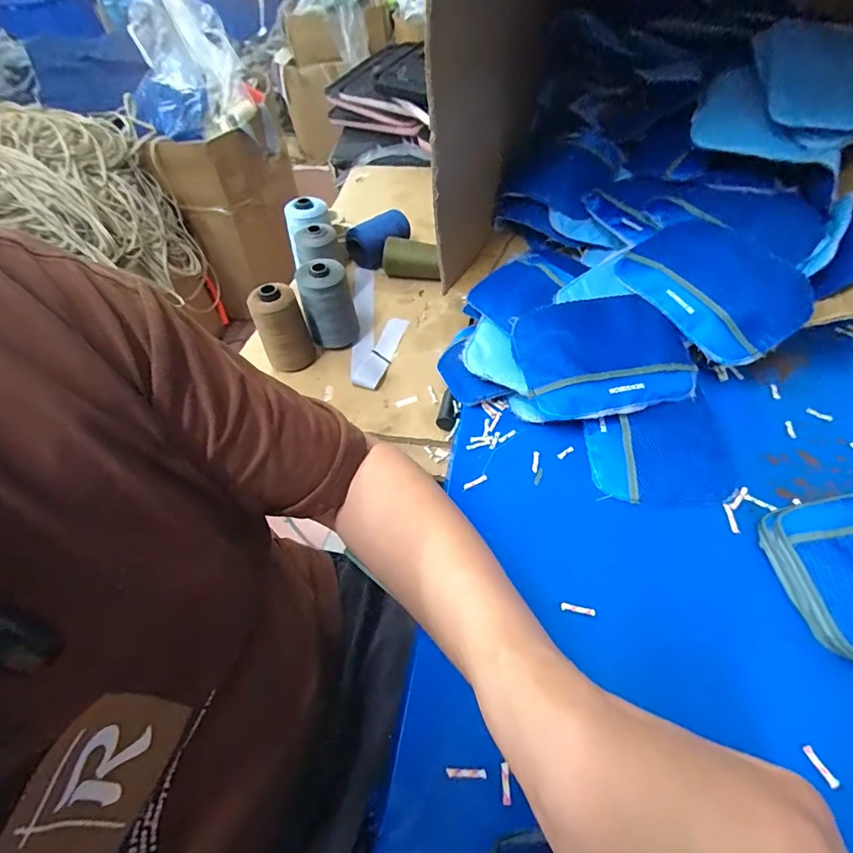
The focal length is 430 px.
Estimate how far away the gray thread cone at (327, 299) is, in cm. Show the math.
Endpoints: (316, 259), (339, 350)
Actual size ≈ 12.9 cm
Size in the image = √((339 - 316)² + (350 - 259)²) = 94 px
Depth = focal length · actual size / size in the image = 430 · 12.9 / 94 = 59.0 cm
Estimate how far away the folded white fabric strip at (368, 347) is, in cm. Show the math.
Endpoints: (373, 271), (368, 390)
Actual size ≈ 18.3 cm
Size in the image = √((373 - 368)² + (390 - 271)²) = 119 px
Depth = focal length · actual size / size in the image = 430 · 18.3 / 119 = 66.1 cm
